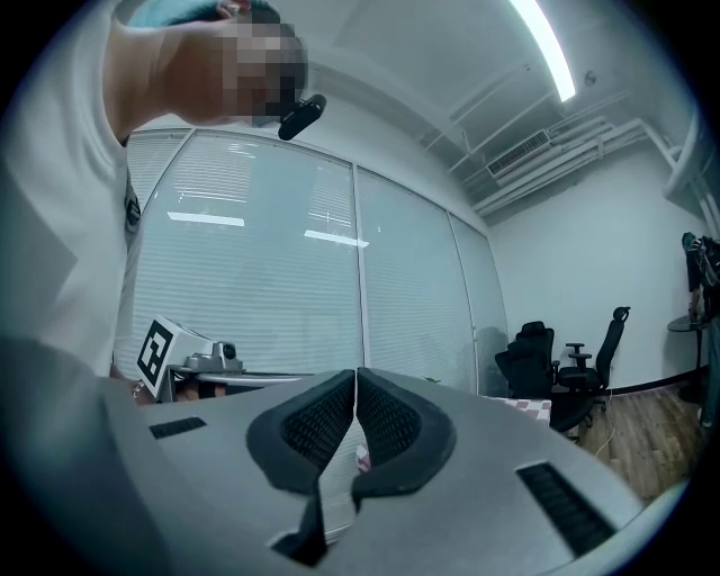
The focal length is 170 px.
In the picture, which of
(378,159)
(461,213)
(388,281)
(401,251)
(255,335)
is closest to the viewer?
(255,335)

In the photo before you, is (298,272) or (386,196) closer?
(298,272)

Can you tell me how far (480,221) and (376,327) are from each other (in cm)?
257.0

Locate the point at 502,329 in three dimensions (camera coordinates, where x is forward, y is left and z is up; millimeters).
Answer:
(1779, -1819, -581)

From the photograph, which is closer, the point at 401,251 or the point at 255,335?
the point at 255,335

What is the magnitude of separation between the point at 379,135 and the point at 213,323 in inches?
83.92

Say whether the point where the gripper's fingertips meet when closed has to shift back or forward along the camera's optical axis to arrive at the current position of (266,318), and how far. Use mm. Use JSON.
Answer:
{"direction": "forward", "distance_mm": 534}

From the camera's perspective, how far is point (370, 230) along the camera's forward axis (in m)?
1.030

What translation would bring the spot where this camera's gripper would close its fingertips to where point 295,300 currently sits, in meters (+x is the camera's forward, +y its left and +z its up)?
(0.612, 0.277, -0.022)

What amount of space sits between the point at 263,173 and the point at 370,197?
2.284ft

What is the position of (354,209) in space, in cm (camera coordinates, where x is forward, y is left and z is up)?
(101.1, 3.2, 46.0)

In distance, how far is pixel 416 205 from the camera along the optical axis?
1.392 meters

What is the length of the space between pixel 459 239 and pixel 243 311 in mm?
1943

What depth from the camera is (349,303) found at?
840mm

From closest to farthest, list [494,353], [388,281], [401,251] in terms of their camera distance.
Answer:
1. [388,281]
2. [401,251]
3. [494,353]

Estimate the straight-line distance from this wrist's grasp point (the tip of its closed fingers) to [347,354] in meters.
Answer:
0.718

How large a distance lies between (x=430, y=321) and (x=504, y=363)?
1.015 meters

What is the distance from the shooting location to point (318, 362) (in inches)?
27.37

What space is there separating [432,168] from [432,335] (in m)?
2.054

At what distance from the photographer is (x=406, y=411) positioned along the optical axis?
0.214 feet

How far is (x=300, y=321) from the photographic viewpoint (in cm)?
70.7

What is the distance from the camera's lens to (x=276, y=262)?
71.6cm

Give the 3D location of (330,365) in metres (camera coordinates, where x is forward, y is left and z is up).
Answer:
(0.715, 0.134, -0.364)

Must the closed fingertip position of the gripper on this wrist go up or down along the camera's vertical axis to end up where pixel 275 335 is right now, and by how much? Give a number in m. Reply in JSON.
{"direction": "down", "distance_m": 0.160}

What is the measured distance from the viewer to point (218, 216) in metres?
0.627

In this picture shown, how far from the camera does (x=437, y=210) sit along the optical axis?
1.560 m

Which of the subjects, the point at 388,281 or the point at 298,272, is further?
the point at 388,281
